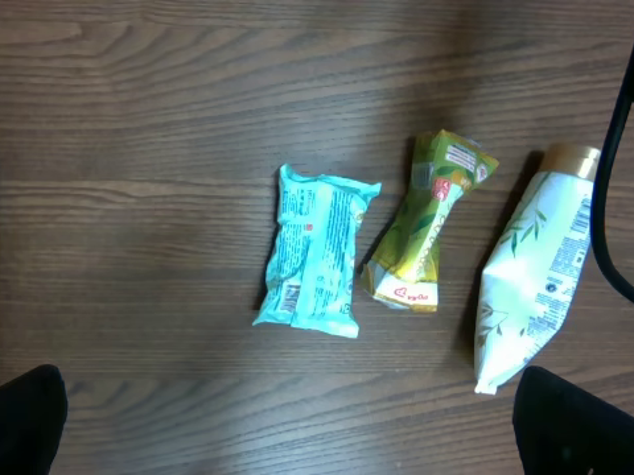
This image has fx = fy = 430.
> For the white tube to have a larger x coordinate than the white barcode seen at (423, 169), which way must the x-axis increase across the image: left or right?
right
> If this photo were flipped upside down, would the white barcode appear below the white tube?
yes
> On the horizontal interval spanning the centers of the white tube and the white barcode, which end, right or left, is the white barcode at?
left
